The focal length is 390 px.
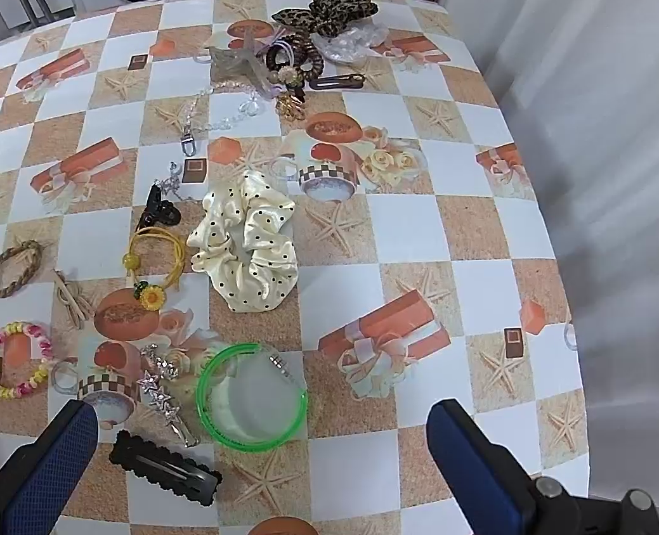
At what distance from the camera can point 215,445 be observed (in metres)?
0.243

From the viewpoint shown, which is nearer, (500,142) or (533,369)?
(533,369)

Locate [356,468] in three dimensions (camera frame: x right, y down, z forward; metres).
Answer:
(0.024, 0.142, 0.254)

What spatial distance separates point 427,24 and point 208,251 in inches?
17.35

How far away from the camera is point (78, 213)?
0.939 feet

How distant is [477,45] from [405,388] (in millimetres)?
682

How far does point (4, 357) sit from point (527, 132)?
0.763 metres

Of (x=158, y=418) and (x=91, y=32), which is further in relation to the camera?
(x=91, y=32)

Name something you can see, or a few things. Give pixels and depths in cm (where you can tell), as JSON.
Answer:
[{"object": "silver star clip", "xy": [169, 411], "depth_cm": 23.9}, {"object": "green bangle", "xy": [250, 398]}, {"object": "black hair clip", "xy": [165, 468], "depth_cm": 22.6}, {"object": "yellow sunflower tie", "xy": [156, 260]}, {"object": "white curtain", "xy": [651, 178]}, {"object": "cream dotted scrunchie", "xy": [248, 250], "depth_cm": 27.3}]

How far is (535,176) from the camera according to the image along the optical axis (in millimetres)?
588

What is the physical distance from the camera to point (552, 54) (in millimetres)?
459

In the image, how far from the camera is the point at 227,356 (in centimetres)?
26.1

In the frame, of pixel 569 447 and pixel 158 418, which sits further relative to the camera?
pixel 569 447

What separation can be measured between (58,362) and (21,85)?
1.167ft

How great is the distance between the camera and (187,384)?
0.839 feet

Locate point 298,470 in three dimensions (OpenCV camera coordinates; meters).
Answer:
(-0.018, 0.142, 0.248)

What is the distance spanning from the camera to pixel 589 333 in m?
0.500

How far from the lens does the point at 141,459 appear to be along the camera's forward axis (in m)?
0.224
